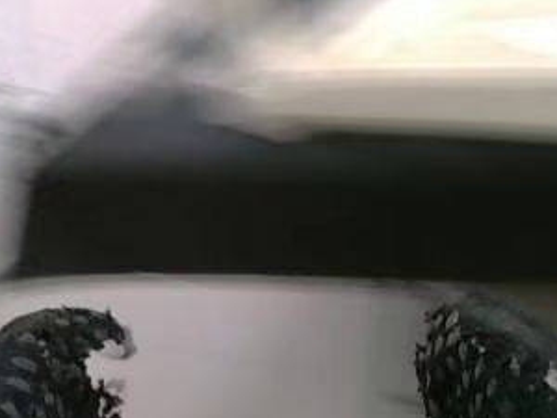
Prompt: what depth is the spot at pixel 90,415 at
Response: About 8.0 cm.

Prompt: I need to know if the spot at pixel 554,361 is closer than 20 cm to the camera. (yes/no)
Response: Yes.

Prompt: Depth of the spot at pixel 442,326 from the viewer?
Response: About 9.5 cm.

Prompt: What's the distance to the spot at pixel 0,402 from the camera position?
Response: About 6.8 cm.

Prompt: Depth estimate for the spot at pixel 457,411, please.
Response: About 8.5 cm.

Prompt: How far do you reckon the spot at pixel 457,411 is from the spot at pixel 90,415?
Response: About 4.1 cm.

